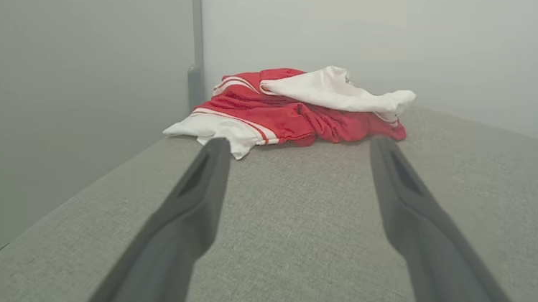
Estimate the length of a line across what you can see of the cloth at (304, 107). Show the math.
True size ≈ 28.0 cm
Edges: (175, 123), (414, 94)
Size in pixels = sqrt((414 - 175)^2 + (123 - 94)^2) = 241 px
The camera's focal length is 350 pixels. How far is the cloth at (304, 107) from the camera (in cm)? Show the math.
Depth = focal length * true size / size in pixels = 350 * 28.0 / 241 = 40.7 cm
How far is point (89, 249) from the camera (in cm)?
26.9
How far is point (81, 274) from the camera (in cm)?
24.8
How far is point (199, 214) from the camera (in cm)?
7.9
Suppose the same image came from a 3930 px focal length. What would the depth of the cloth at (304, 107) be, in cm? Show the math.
Depth = focal length * true size / size in pixels = 3930 * 28.0 / 241 = 456.6 cm
